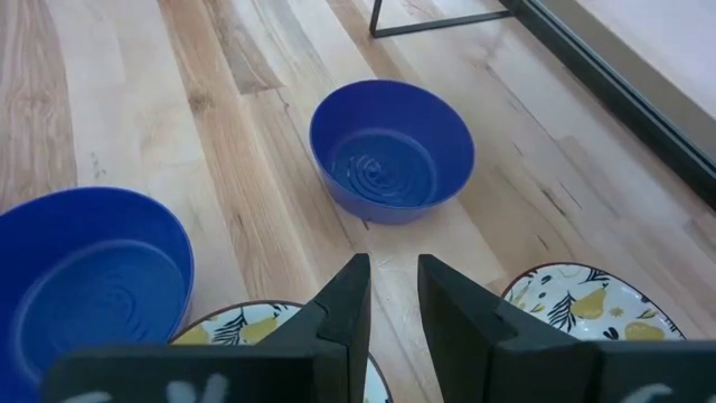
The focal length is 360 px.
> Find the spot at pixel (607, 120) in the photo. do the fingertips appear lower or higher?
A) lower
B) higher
A
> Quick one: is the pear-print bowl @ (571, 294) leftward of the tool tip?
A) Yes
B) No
B
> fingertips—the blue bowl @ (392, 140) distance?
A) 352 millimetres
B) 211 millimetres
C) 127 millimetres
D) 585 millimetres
B
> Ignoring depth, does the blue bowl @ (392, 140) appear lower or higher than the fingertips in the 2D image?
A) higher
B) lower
A
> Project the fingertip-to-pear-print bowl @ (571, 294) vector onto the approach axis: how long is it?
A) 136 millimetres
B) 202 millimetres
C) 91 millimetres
C
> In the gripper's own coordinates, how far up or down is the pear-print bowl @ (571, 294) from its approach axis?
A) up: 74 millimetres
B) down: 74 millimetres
B
